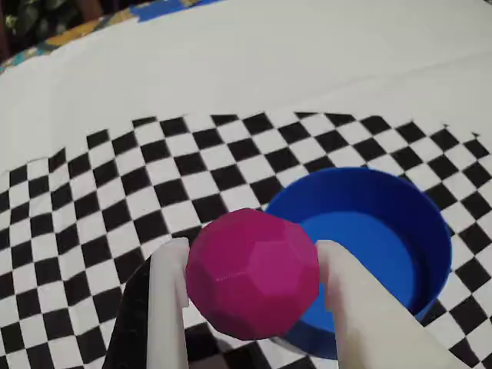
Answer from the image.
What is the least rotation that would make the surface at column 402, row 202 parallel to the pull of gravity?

2 deg

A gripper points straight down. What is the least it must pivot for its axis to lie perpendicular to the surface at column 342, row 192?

88 deg

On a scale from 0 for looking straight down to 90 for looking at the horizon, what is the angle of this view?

40 deg

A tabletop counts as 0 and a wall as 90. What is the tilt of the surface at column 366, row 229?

1 deg

